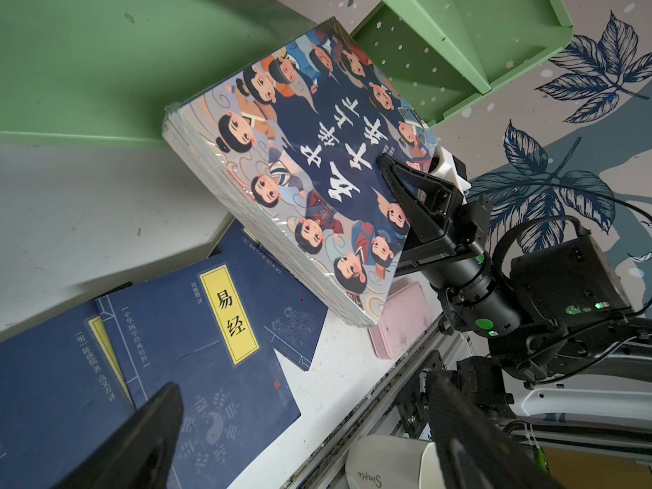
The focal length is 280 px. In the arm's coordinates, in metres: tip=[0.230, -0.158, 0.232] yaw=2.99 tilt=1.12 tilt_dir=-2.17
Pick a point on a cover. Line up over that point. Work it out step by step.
Cover: pixel (161, 317)
Where the gripper would land: (135, 395)
Error right in the image ≈ 0.004 m
Error up in the image ≈ 0.058 m
Image right, in the arm's axes = (cos(yaw), sin(yaw)) = (cos(2.99), sin(2.99)) = (-0.989, 0.151)
Image up, in the arm's axes = (-sin(yaw), cos(yaw)) = (-0.151, -0.989)
Move = error right * image right + error up * image up = 0.004 * (-0.989, 0.151) + 0.058 * (-0.151, -0.989) = (-0.013, -0.057) m
New position = tip + move = (0.230, -0.158) + (-0.013, -0.057) = (0.217, -0.215) m
Length of the move = sqrt((-0.013)^2 + (-0.057)^2) = 0.058 m
Lined up already (within 0.02 m)? 0.058 >= 0.02, so no
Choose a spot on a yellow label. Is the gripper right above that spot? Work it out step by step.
Yellow label: pixel (216, 280)
Where the gripper would land: (135, 395)
Error right in the image ≈ 0.050 m
Error up in the image ≈ 0.099 m
Image right, in the arm's axes = (cos(yaw), sin(yaw)) = (cos(2.99), sin(2.99)) = (-0.989, 0.151)
Image up, in the arm's axes = (-sin(yaw), cos(yaw)) = (-0.151, -0.989)
Move = error right * image right + error up * image up = 0.050 * (-0.989, 0.151) + 0.099 * (-0.151, -0.989) = (-0.064, -0.090) m
New position = tip + move = (0.230, -0.158) + (-0.064, -0.090) = (0.166, -0.248) m
Length of the move = sqrt((-0.064)^2 + (-0.090)^2) = 0.110 m
Lined up (within 0.02 m)? 0.110 >= 0.02, so no
